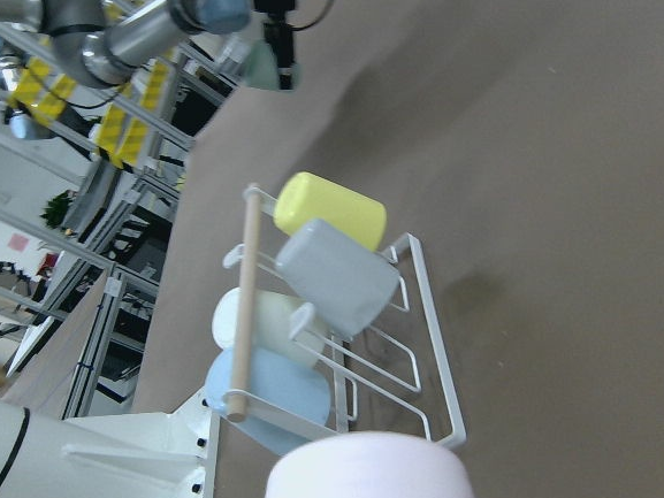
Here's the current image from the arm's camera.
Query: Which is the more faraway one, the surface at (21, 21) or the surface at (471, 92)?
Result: The surface at (21, 21) is more distant.
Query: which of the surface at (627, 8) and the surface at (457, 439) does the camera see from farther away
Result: My answer is the surface at (627, 8).
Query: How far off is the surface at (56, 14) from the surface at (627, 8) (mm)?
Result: Best guess: 818 millimeters.
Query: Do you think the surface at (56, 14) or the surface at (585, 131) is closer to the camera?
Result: The surface at (585, 131), it seems.
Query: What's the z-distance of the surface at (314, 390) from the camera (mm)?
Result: It's 438 millimeters away.
